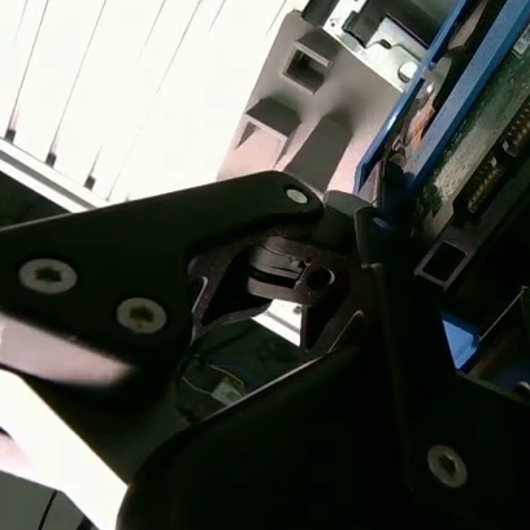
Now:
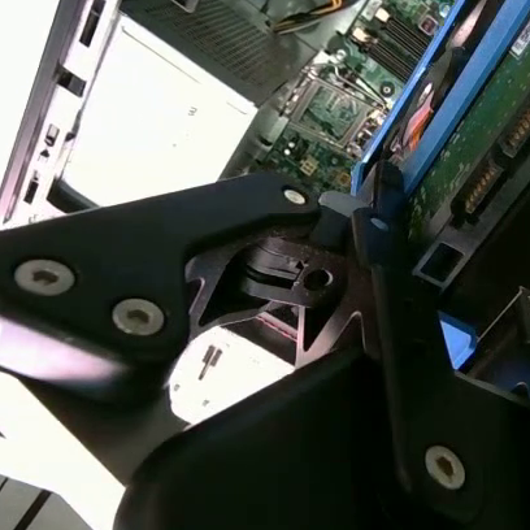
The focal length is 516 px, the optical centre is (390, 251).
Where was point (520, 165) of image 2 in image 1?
moved
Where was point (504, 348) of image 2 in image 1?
on the gripper
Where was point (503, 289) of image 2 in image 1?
moved
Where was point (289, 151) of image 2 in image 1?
out of view
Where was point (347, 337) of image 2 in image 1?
on the gripper
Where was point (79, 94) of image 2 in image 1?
out of view
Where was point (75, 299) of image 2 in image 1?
on the gripper
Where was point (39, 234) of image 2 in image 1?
on the gripper
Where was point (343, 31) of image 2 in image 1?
out of view
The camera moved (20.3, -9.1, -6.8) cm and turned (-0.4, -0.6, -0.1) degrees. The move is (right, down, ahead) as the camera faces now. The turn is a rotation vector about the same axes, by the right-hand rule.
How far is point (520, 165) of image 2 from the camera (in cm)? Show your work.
Match in image 1: it moved, so can't triangulate
Estimated depth ≈ 11.3 cm
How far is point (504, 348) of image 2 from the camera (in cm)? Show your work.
Match in image 1: it moves with the camera, so can't triangulate
Estimated depth ≈ 11.7 cm
